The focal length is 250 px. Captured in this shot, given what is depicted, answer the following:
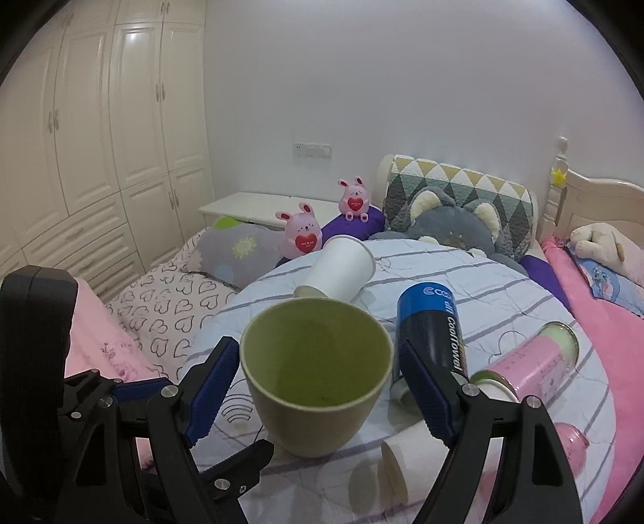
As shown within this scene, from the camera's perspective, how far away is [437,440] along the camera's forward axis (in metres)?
0.111

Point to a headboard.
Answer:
[595, 202]

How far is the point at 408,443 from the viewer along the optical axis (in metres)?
0.118

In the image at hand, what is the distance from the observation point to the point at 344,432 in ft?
0.362

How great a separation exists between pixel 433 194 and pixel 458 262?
0.589 metres

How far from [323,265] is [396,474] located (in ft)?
0.703

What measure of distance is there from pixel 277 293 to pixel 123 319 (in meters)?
0.990

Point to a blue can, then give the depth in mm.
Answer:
[430,323], 191 mm

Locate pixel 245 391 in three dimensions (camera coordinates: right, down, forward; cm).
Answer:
(-6.5, 10.3, 19.9)

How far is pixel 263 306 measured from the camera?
293 mm

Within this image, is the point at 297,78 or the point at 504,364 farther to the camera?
the point at 297,78

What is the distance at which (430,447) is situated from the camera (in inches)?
4.32

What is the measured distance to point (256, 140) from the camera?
4.641ft

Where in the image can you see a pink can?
[527, 358]

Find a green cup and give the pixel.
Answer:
(317, 374)

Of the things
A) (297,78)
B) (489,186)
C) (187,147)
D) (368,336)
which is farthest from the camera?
(187,147)

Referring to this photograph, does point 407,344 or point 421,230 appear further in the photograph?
point 421,230

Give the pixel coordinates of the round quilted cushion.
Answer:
[503,306]

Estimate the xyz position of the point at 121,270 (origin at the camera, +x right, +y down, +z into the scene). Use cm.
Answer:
(-135.2, -4.1, 131.7)

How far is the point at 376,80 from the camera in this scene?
0.893 metres

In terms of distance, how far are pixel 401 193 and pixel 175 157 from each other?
5.079 ft

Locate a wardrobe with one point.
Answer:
(101,141)

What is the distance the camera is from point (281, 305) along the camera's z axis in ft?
0.487
